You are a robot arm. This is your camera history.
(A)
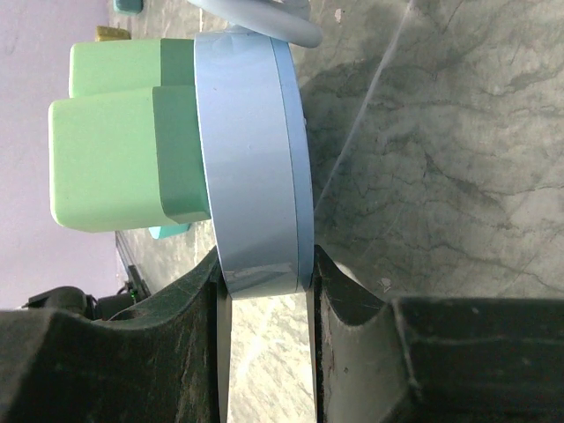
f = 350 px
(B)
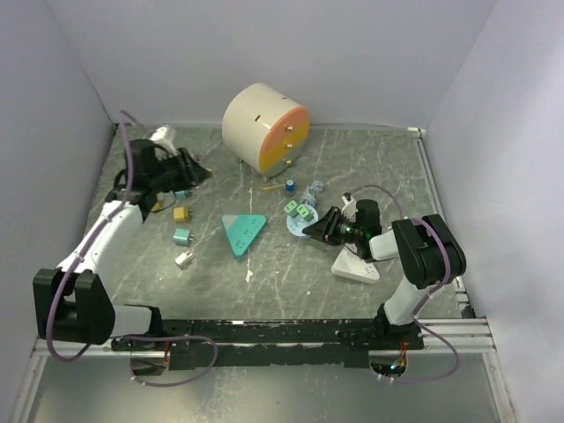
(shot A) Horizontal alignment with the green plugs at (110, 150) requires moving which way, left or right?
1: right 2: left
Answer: 2
